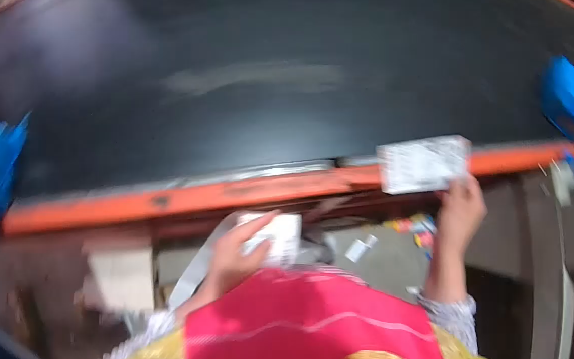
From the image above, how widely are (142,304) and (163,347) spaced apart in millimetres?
1120

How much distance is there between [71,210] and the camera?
0.545 meters

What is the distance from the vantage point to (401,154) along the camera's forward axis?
1.398 feet

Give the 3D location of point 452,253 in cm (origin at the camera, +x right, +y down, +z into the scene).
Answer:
(23.0, 10.1, 37.6)

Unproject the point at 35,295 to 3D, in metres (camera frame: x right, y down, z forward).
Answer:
(-1.466, 0.664, 1.258)

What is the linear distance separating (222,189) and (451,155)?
414 mm

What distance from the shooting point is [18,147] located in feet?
1.769

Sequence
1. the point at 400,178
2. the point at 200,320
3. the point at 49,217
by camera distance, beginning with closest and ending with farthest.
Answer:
the point at 200,320 < the point at 400,178 < the point at 49,217

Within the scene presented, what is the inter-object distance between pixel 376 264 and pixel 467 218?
1.016m

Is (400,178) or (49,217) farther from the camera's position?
(49,217)

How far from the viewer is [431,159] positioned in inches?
16.51

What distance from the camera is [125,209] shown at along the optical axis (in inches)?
21.88

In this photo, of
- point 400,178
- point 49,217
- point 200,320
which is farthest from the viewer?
point 49,217

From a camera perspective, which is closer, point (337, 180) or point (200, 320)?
point (200, 320)

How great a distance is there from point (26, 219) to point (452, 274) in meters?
0.867

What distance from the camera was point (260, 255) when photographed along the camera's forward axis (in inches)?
15.28

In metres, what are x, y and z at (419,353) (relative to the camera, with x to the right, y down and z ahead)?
(0.120, 0.155, 0.227)

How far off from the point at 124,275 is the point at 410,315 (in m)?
1.241

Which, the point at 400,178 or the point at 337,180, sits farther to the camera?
the point at 337,180

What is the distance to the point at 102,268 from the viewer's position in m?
1.159

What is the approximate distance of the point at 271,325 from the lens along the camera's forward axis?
0.253m

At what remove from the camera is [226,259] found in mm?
358

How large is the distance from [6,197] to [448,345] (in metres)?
0.878
